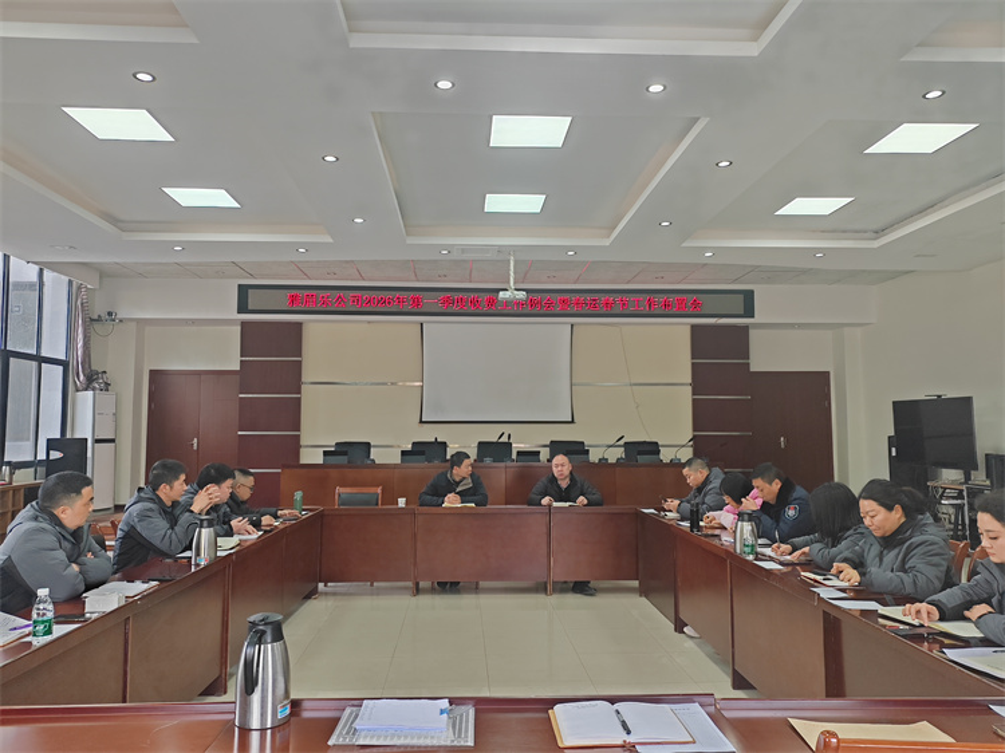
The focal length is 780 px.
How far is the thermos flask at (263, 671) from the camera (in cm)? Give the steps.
Endpoints: (263, 613), (263, 729)
Physical span ≈ 27.8 cm
Span in pixels = 729 − 613 = 116 px
Depth = focal length × physical span ÷ span in pixels = 780 × 27.8 ÷ 116 = 186.9 cm
